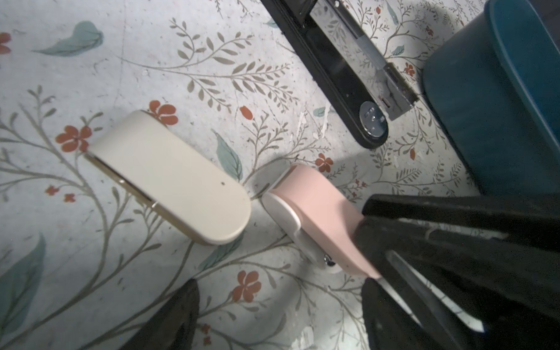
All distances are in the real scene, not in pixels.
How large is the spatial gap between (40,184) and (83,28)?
0.07 metres

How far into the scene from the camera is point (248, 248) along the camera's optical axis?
114 millimetres

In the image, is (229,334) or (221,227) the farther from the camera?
(229,334)

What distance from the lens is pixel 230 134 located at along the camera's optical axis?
0.404 ft

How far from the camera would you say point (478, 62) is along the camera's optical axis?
172 millimetres

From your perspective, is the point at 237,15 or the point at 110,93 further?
the point at 237,15

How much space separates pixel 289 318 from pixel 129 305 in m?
0.08

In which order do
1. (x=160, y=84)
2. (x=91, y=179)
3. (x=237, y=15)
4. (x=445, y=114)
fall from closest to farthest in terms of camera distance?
(x=91, y=179) < (x=160, y=84) < (x=237, y=15) < (x=445, y=114)

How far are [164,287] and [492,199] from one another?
0.487 feet

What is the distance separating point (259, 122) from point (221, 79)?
3.4cm

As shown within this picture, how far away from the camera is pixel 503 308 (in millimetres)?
96

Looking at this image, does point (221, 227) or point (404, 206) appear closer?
point (221, 227)

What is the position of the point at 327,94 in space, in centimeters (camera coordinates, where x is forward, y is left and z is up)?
(15.9, -3.7, 5.9)

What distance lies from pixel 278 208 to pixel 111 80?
105 mm

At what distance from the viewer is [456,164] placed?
0.714 feet

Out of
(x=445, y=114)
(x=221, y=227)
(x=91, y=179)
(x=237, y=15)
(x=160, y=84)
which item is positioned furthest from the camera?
(x=445, y=114)

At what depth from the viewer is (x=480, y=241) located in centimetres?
7.1

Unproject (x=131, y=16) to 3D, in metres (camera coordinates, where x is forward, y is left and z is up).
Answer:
(0.114, 0.083, 0.083)

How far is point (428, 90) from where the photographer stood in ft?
0.70

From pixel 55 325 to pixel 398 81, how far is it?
0.21 meters

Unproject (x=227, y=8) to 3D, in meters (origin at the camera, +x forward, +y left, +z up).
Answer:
(0.141, 0.037, 0.108)

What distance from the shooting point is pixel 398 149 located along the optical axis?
184 millimetres

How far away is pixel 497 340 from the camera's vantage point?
78 millimetres
